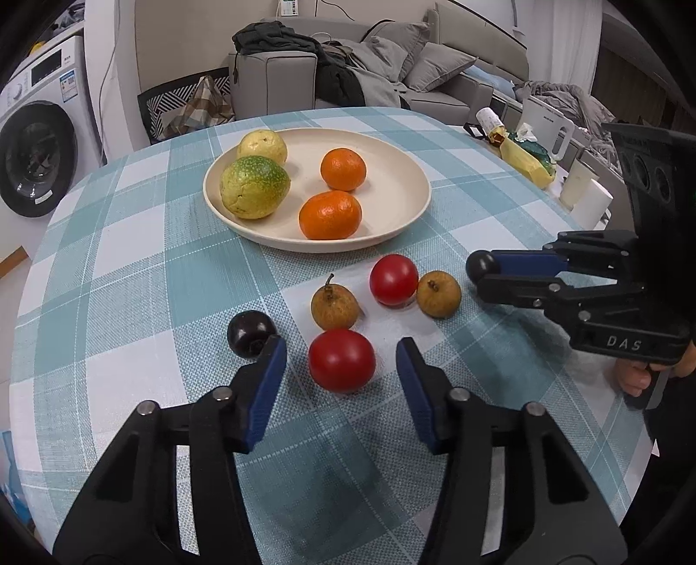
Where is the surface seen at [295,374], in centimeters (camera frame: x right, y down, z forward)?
(-2.4, 5.2, 13.1)

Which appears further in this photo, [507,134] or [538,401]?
[507,134]

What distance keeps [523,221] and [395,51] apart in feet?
4.170

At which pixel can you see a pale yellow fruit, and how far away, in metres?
(262, 147), 0.202 metres

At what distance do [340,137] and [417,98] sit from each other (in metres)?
1.082

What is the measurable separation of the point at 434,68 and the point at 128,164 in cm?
153.1

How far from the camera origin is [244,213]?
0.179m

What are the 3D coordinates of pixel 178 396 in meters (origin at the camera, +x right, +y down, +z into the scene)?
(-0.086, 0.066, 0.113)

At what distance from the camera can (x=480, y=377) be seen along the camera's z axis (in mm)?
135

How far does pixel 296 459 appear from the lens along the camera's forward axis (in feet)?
0.335

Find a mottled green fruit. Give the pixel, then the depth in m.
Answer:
(254, 187), 0.167 m

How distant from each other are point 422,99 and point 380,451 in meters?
1.371

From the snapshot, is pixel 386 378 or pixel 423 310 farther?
pixel 423 310

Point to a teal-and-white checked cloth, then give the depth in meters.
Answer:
(130,244), 0.177 meters

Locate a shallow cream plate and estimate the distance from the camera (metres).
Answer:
(405,183), 0.242 metres

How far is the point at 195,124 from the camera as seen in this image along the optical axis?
1.059 meters

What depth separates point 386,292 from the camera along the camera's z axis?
0.486 feet

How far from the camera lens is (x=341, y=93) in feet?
2.670

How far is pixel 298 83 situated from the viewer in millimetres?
729

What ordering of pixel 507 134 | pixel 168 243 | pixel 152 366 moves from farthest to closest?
1. pixel 507 134
2. pixel 168 243
3. pixel 152 366

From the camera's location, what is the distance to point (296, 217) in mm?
204
